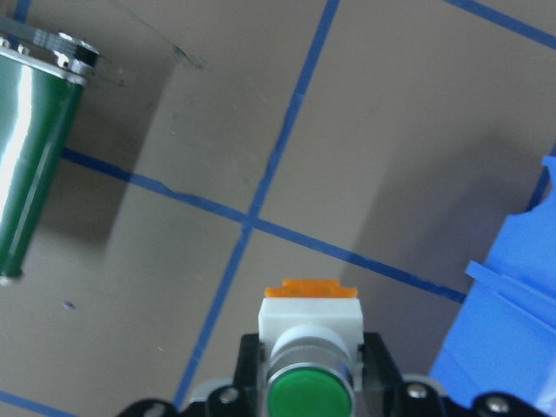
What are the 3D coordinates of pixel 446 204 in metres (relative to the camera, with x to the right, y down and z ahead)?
(0.149, -0.003, 0.365)

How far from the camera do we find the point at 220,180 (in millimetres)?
354

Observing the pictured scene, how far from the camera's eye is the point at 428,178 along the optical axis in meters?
0.361

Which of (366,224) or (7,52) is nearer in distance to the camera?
(7,52)

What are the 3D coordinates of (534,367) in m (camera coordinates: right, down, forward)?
(0.165, 0.104, 0.261)

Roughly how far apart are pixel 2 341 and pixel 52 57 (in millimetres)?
263

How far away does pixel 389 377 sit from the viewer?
12.2 centimetres

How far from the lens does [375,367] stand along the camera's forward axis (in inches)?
5.11

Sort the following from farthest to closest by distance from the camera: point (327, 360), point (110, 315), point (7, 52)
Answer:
point (110, 315) > point (7, 52) > point (327, 360)

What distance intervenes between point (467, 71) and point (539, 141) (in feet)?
0.300

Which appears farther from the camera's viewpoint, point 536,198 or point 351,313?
point 536,198

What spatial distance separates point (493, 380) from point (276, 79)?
0.952 feet

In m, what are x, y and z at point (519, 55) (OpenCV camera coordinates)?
(0.208, -0.134, 0.349)

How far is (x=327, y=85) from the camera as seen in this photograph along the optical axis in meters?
0.347

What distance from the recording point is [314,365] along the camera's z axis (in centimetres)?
13.5

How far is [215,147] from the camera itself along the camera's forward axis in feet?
1.148

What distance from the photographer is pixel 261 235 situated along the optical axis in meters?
0.362

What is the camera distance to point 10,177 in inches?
10.94

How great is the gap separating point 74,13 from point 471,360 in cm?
43.4

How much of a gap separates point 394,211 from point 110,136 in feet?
0.847

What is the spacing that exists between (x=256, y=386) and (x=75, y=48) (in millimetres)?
251

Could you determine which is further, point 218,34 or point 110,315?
point 110,315

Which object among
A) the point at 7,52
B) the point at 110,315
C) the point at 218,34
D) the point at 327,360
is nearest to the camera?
the point at 327,360
